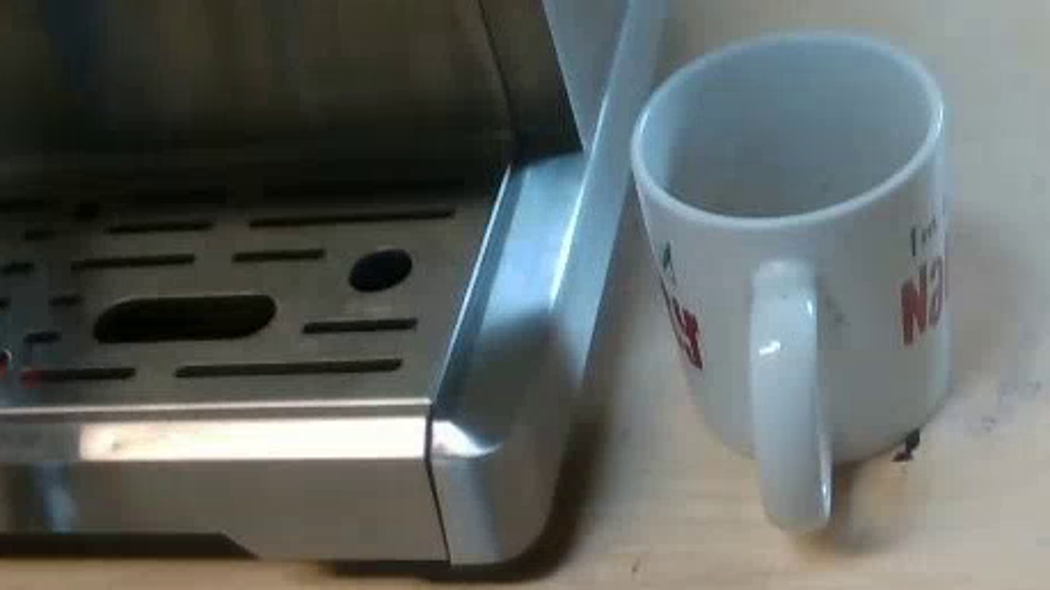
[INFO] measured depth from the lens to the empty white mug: 33.6 centimetres
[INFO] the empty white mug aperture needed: 7.8 centimetres
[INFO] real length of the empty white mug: 13.8 centimetres
